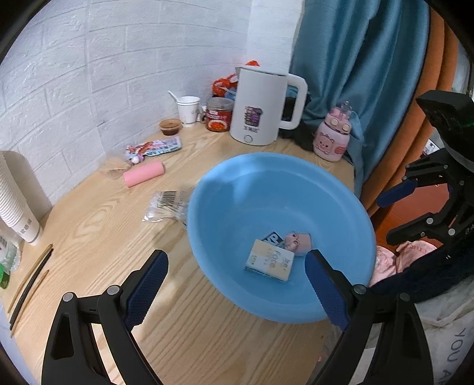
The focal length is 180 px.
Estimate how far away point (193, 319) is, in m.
0.193
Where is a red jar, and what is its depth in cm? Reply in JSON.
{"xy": [218, 114], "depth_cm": 49.3}
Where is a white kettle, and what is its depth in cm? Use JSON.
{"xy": [261, 107], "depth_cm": 42.1}
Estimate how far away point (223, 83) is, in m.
0.590
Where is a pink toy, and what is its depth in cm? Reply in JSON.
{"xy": [299, 241], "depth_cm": 26.0}
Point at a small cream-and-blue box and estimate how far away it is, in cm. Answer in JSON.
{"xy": [271, 262], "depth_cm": 24.2}
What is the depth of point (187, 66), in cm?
44.8
